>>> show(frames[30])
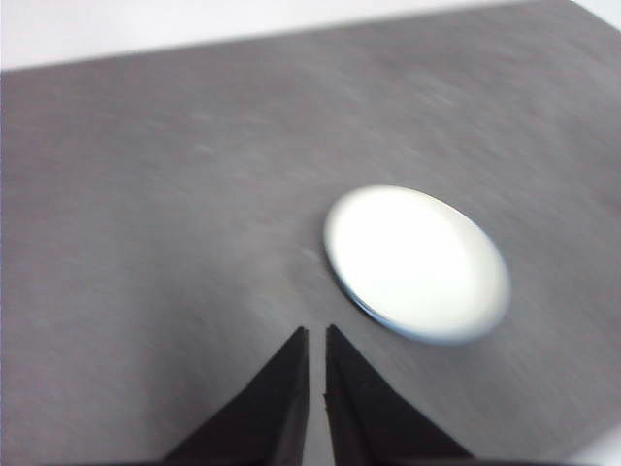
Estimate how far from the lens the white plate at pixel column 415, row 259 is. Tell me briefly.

Its depth is about 53.8 cm.

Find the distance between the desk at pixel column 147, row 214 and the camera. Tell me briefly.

Depth: 55.5 cm.

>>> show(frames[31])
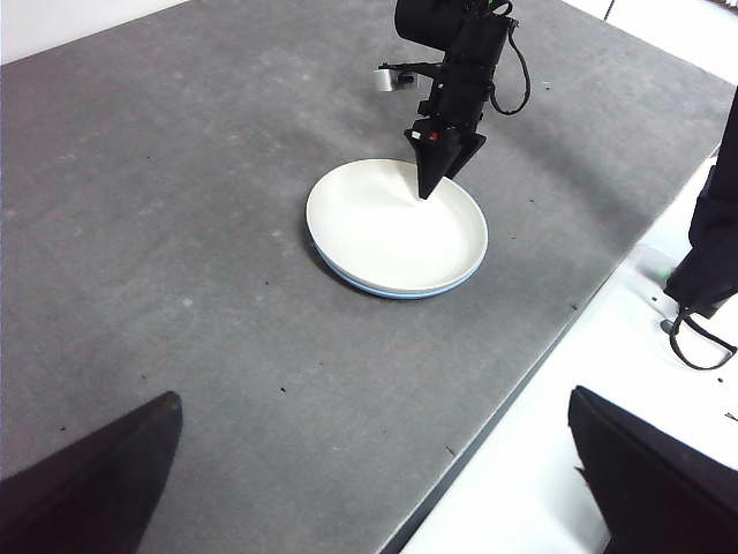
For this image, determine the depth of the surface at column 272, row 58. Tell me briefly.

Looks like 79.4 cm.

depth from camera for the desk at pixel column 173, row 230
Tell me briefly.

Close to 57.7 cm.

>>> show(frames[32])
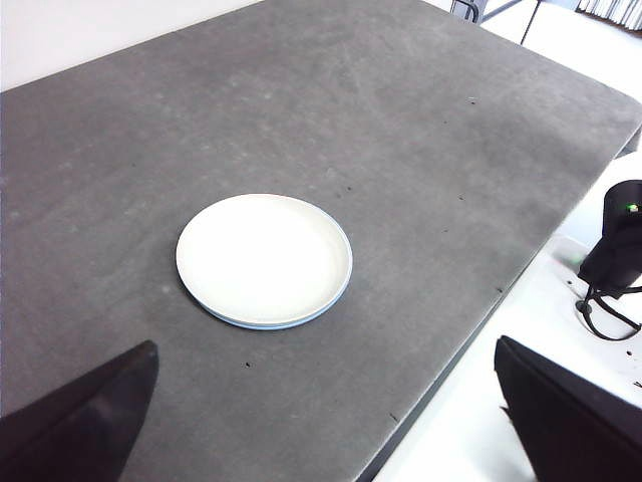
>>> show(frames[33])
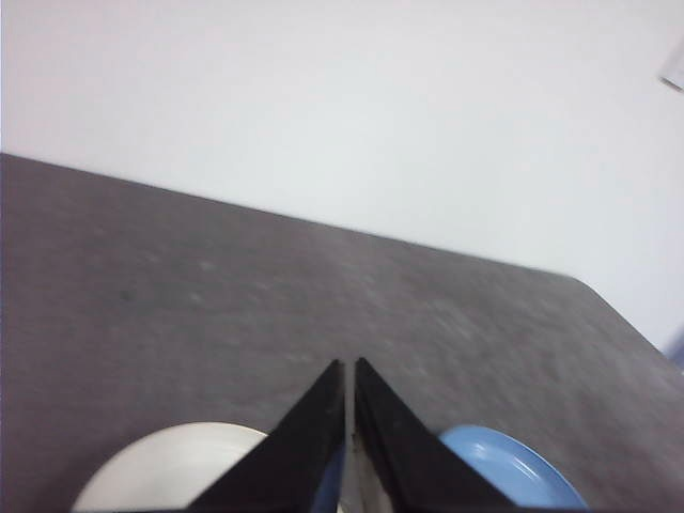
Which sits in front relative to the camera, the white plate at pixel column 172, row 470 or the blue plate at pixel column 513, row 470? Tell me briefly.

The white plate is the nearer one.

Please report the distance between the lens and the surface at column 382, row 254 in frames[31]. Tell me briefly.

About 57.4 cm from the camera.

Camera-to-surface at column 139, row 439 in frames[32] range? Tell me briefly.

It's about 42.5 cm away.

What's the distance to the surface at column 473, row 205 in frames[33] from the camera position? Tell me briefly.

The depth is 98.4 cm.

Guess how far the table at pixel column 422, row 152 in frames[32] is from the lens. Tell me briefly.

73.5 cm from the camera.

